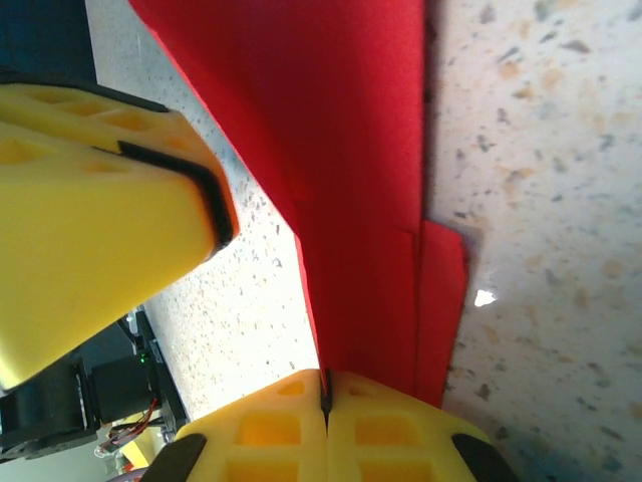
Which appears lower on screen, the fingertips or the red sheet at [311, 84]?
the fingertips
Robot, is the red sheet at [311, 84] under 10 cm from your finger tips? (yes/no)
yes
